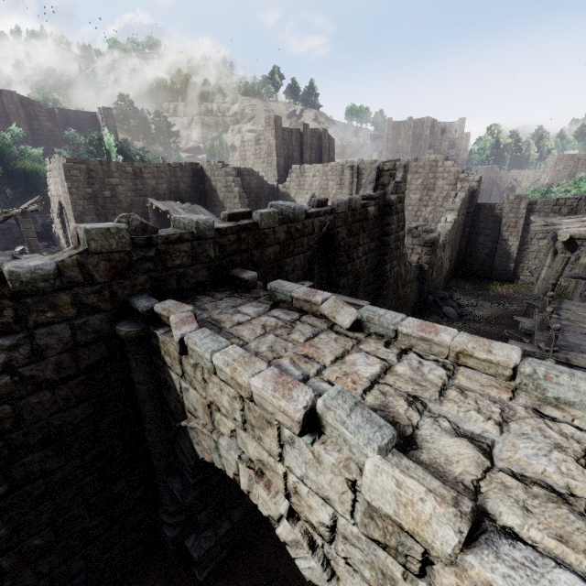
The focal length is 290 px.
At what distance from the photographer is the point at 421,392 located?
2662mm

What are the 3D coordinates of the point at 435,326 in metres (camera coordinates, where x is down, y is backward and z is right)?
(0.37, -3.27, 1.59)

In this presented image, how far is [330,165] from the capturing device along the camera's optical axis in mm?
28141

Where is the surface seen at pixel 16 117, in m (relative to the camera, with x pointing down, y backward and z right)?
(-18.85, -31.50, -29.78)

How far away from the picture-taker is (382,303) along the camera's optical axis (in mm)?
11664

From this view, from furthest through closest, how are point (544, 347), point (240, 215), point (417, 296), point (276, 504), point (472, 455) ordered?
point (417, 296), point (544, 347), point (240, 215), point (276, 504), point (472, 455)

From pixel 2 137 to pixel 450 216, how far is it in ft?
123

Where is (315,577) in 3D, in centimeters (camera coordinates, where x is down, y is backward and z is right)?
(252, -260, 20)

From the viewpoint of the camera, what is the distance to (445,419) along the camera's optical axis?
92.7 inches

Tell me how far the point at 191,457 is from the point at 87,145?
122 feet

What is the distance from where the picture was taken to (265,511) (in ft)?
9.64

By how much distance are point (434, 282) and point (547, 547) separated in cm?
1913

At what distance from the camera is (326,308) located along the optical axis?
3.98 metres

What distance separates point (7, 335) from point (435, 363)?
15.7ft

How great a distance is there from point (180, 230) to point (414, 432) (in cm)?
449

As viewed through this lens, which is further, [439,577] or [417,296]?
[417,296]

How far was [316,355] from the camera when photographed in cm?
325

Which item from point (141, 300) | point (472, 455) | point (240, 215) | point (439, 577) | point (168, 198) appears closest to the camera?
point (439, 577)

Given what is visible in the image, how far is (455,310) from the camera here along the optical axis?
53.6 ft

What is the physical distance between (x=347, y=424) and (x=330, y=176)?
29.4 meters

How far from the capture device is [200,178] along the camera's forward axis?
25.8 meters

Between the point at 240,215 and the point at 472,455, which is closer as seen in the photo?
the point at 472,455

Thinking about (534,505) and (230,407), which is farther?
(230,407)
